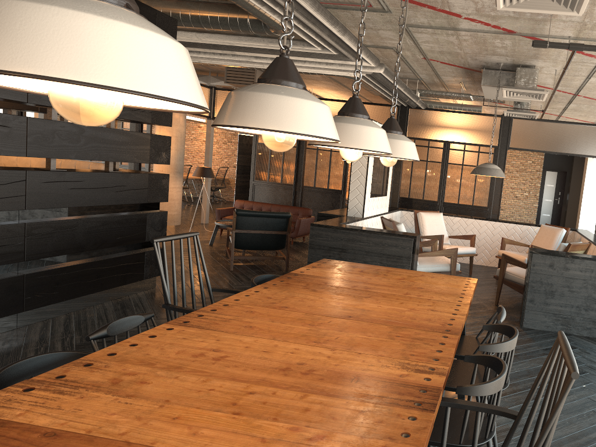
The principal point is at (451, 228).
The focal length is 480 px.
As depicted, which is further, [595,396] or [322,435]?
[595,396]

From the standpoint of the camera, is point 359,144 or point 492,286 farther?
point 492,286

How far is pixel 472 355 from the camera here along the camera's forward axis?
7.17 ft

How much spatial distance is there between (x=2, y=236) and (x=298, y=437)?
140 inches

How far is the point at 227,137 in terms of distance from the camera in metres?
14.7

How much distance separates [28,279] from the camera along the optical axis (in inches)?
143

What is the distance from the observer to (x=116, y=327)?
207 centimetres

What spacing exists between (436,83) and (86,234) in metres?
5.93

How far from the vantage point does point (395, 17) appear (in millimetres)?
5141

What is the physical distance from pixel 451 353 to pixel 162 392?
39.4 inches

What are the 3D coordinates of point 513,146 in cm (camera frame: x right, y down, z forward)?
(116, -152, 907)

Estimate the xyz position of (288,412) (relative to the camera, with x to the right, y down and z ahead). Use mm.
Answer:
(-453, 514, 1353)

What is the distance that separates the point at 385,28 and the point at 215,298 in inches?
138

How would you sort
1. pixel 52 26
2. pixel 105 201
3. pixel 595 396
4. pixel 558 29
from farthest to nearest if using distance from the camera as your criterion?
pixel 558 29
pixel 105 201
pixel 595 396
pixel 52 26

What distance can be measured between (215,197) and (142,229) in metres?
10.0

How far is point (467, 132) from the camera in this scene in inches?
360

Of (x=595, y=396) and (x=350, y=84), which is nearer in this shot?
(x=595, y=396)

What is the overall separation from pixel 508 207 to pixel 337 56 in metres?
8.91

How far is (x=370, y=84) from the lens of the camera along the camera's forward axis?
7.22 meters

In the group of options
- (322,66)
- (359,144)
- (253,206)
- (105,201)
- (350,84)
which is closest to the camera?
(359,144)

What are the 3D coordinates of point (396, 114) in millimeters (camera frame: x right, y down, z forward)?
(-1069, -2171, 9267)

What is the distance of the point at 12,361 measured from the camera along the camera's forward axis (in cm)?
313

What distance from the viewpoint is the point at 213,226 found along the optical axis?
9601 millimetres
